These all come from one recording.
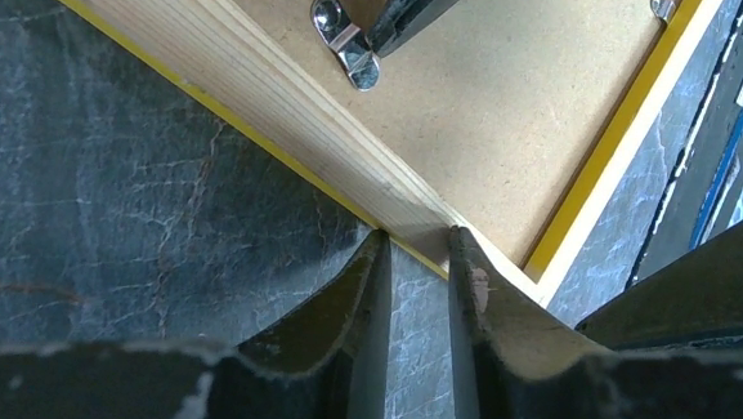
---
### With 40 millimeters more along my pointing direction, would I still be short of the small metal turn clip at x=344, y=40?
nope

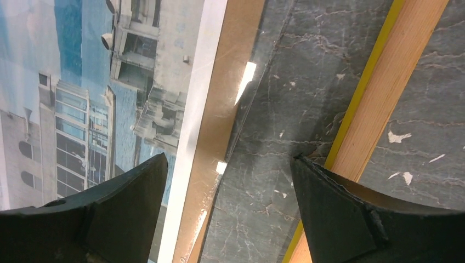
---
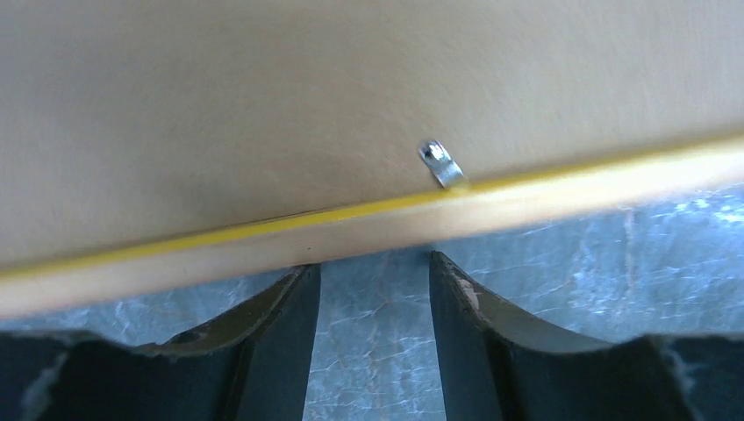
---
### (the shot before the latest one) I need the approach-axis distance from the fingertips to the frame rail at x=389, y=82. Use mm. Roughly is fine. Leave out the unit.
15

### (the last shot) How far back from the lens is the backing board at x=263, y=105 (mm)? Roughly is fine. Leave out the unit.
129

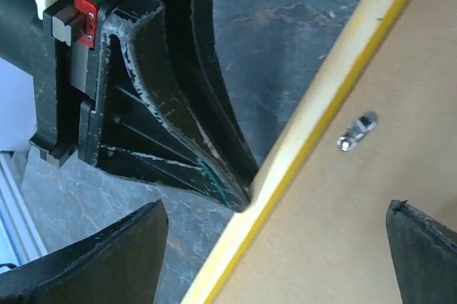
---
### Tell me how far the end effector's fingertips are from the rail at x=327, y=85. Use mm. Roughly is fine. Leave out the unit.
74

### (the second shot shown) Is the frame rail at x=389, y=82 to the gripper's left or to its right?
right

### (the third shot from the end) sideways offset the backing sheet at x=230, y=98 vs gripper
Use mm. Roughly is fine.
right 1

